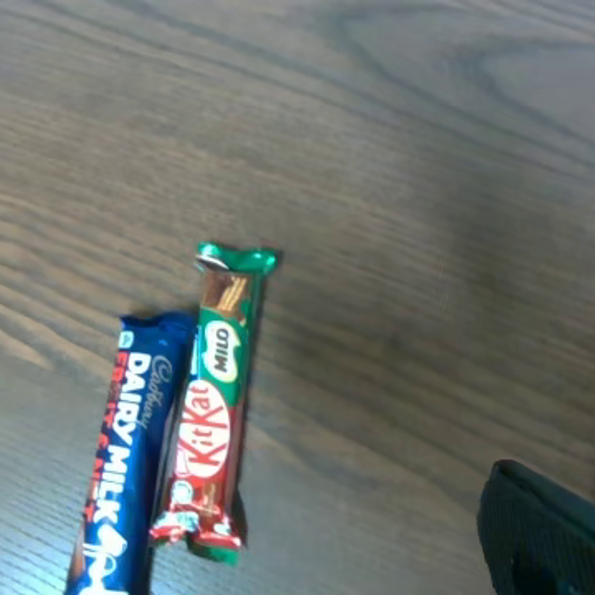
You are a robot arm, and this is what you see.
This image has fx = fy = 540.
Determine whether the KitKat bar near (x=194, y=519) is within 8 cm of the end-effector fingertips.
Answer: nope
